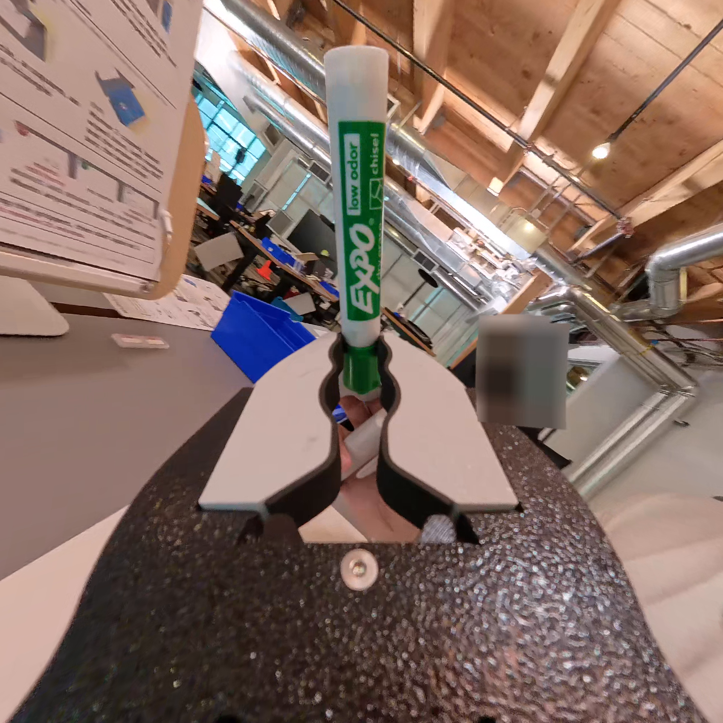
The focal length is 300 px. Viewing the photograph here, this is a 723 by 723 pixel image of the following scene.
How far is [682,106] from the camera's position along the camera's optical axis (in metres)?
2.11

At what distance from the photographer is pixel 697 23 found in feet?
5.73

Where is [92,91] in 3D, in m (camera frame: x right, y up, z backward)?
(-0.220, 0.220, -0.248)

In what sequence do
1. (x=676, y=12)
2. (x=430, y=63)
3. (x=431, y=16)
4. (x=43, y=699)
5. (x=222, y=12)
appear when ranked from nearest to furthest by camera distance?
(x=43, y=699)
(x=676, y=12)
(x=431, y=16)
(x=430, y=63)
(x=222, y=12)

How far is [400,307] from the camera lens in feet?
13.08

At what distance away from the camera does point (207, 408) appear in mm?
406

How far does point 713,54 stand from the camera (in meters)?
1.81

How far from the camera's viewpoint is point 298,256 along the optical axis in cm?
373.2

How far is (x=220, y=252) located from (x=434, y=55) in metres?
2.84

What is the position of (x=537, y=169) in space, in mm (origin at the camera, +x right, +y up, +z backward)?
(2025, 2203, -3483)

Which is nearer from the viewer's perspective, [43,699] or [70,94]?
[43,699]

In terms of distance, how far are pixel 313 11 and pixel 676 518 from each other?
19.323 feet

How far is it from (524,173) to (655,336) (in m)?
2.45

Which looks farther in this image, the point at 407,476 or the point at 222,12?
the point at 222,12

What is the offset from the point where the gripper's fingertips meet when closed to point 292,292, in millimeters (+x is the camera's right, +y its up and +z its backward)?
(-1063, 1053, -4552)

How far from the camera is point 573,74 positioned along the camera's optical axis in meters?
2.28

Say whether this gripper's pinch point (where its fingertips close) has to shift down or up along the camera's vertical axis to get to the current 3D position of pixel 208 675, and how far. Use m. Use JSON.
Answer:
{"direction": "down", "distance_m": 0.051}

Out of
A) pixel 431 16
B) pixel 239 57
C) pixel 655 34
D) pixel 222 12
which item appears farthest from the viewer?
pixel 239 57

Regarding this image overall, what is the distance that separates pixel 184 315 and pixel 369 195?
59.8 centimetres

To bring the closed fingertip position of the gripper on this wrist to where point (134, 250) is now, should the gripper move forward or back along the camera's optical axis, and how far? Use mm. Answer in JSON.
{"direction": "forward", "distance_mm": 171}

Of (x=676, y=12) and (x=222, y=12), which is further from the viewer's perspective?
(x=222, y=12)

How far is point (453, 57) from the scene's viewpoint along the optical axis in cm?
301.0

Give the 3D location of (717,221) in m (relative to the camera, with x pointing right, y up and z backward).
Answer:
(3.023, 1.186, -2.573)

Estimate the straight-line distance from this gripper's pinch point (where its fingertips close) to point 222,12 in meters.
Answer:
5.73

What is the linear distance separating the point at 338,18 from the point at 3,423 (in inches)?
196.59

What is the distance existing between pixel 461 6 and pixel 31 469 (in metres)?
4.01

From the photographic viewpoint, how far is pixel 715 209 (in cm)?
251.8
